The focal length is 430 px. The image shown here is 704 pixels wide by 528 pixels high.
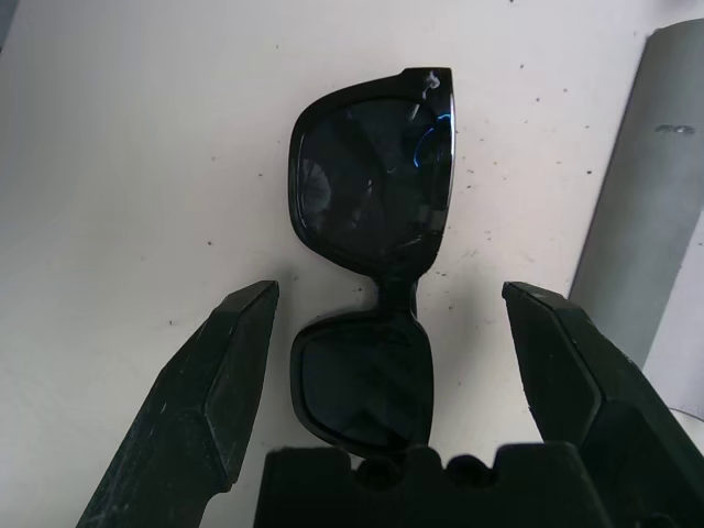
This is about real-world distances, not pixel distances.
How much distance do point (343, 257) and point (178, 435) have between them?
8.5cm

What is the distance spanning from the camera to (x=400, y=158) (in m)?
0.138

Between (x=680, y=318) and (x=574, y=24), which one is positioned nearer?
(x=574, y=24)

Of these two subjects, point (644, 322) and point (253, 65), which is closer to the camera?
point (253, 65)

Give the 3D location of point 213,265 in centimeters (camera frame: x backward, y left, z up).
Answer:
(-15.0, 4.6, -0.2)

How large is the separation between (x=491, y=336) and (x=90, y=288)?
0.151 meters

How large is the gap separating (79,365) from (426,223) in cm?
12.9

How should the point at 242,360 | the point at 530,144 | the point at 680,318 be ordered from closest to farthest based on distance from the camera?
the point at 242,360, the point at 530,144, the point at 680,318

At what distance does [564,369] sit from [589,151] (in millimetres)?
107

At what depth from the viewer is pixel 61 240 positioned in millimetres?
138

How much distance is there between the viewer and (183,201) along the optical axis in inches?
5.58

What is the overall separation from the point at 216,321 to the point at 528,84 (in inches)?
5.17

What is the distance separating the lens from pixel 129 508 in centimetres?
6.1

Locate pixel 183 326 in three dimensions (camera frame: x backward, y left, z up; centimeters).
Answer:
(-15.4, 5.8, -2.3)

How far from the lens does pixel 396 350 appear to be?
0.157 metres

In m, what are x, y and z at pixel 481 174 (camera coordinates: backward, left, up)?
(-0.158, -0.049, 0.031)

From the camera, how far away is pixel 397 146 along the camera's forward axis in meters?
0.137

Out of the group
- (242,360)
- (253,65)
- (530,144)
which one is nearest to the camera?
(242,360)

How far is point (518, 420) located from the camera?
0.642 ft

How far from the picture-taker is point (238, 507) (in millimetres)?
181

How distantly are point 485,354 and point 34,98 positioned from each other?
0.595ft

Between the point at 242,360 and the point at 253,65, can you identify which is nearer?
the point at 242,360

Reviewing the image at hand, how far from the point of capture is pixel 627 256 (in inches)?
6.36
